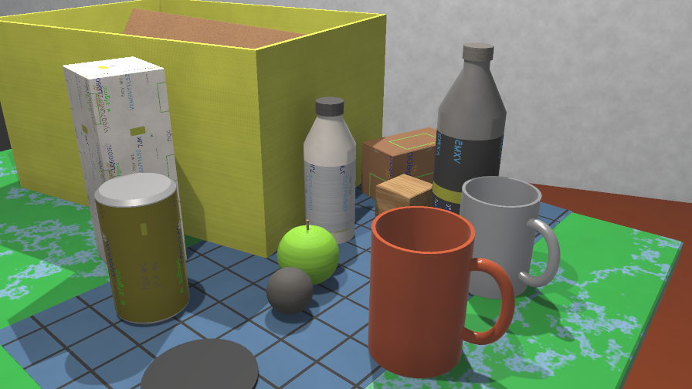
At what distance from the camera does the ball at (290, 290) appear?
By my estimate, the ball at (290, 290) is 51 cm from the camera.

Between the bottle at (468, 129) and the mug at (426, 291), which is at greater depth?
Between the bottle at (468, 129) and the mug at (426, 291), the object deeper in the scene is the bottle.

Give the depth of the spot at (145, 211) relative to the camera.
The range from the camera to the spot at (145, 211) is 47 cm.

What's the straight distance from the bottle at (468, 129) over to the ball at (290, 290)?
Taking depth into account, the bottle at (468, 129) and the ball at (290, 290) are 24 cm apart.

